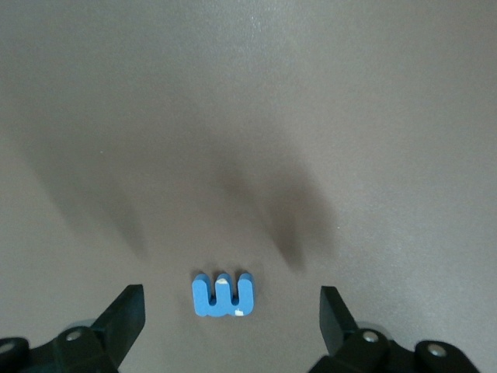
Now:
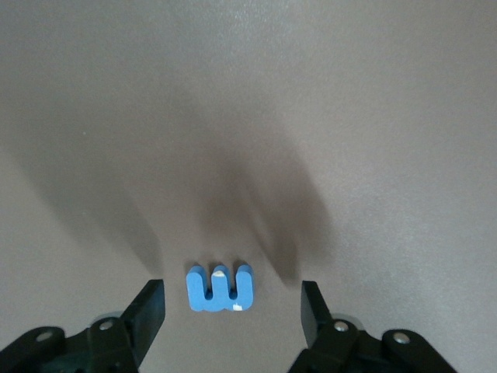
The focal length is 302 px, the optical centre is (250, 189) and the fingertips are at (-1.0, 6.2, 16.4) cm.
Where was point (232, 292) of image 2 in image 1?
[234, 298]
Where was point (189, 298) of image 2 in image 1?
[195, 304]
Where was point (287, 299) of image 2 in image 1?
[285, 305]
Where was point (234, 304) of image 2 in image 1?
[235, 309]
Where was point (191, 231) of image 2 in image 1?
[197, 241]
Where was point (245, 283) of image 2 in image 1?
[246, 290]
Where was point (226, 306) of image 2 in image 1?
[228, 311]
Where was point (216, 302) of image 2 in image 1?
[219, 308]
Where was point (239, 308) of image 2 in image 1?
[240, 314]
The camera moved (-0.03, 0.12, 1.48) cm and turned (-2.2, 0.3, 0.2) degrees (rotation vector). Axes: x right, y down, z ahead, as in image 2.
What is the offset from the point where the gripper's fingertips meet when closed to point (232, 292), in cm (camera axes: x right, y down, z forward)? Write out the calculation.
Same point in image 1: (234, 298)
Lens distortion: small
With the camera's turn undone = (234, 298) rotated by (2.2, -0.3, -0.2) degrees = (233, 285)
Disparity in y = 285 - 292 = -7 px, too small to triangulate
Estimated depth ≈ 17.0 cm
Right of the camera = (x - centre x) · depth / focal length = (232 - 250) · 17.0 / 302 = -1.0 cm
Down from the camera = (y - centre y) · depth / focal length = (292 - 189) · 17.0 / 302 = 5.8 cm
From the fingertips = (right, down, depth) - fingertips = (-1.0, 5.8, 17.0) - (-1.0, 6.2, 16.4) = (0.0, -0.4, 0.6) cm
Between the fingers? maybe
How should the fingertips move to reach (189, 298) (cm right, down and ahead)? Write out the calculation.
Same point in image 1: (195, 304)
Lens distortion: small
With the camera's turn undone = (195, 304) rotated by (2.2, -0.3, -0.2) degrees = (195, 291)
Disparity in y = 291 - 298 = -7 px, too small to triangulate
Estimated depth ≈ 16.7 cm
Right of the camera = (x - centre x) · depth / focal length = (189 - 250) · 16.7 / 302 = -3.4 cm
Down from the camera = (y - centre y) · depth / focal length = (298 - 189) · 16.7 / 302 = 6.0 cm
From the fingertips = (right, down, depth) - fingertips = (-3.4, 6.0, 16.7) - (-1.0, 6.2, 16.4) = (-2.4, -0.2, 0.3) cm
Between the fingers? maybe
